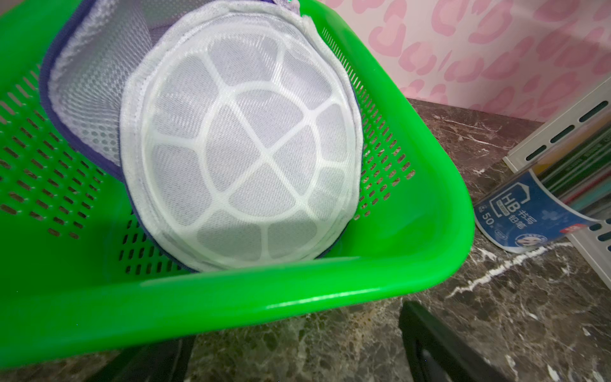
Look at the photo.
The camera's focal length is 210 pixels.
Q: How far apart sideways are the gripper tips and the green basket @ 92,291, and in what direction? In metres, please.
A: 0.06 metres to the left
